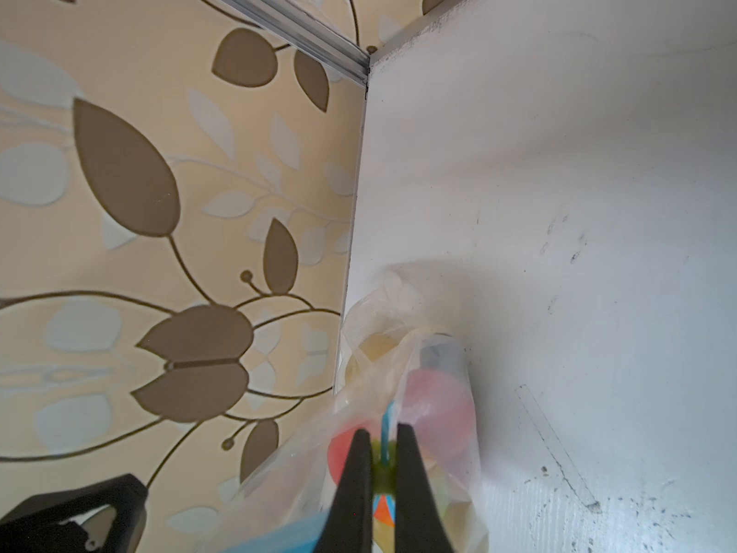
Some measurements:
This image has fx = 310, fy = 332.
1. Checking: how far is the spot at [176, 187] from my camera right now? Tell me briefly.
About 41 centimeters.
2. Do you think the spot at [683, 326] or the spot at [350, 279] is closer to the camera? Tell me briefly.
That would be the spot at [683, 326].
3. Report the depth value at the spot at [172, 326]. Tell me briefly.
Maybe 42 centimeters.
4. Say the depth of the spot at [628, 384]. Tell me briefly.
Its depth is about 21 centimeters.
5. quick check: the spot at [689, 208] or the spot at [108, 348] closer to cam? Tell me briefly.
The spot at [689, 208] is closest.
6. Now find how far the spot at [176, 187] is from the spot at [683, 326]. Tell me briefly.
51 centimeters
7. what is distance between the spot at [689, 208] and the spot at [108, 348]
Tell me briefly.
Looks like 56 centimeters.
